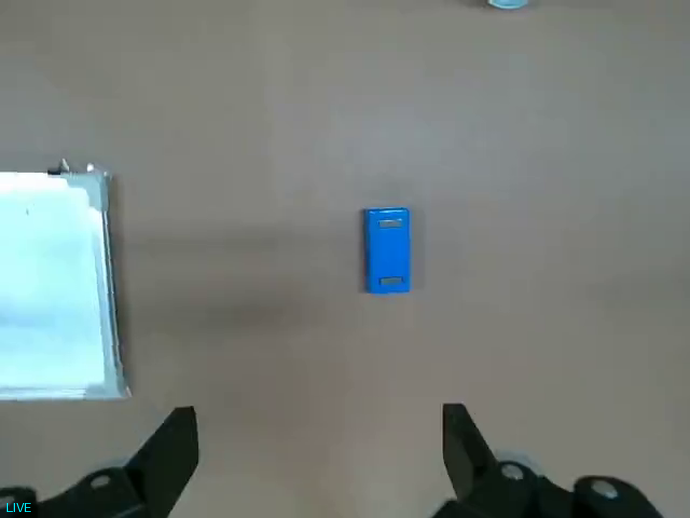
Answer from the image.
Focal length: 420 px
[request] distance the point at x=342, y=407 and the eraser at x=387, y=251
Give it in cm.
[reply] about 23.4 cm
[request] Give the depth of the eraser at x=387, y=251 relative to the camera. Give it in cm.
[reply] about 52.2 cm
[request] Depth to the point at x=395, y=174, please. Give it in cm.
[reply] about 53.5 cm
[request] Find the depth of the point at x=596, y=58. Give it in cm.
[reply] about 52.3 cm
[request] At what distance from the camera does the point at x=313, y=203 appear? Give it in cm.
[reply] about 53.6 cm
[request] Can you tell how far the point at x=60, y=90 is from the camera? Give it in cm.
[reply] about 49.8 cm
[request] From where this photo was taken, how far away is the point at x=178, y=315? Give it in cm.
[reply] about 55.3 cm
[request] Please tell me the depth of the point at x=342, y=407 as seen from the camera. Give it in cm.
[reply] about 58.7 cm
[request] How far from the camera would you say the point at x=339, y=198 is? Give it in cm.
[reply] about 53.7 cm
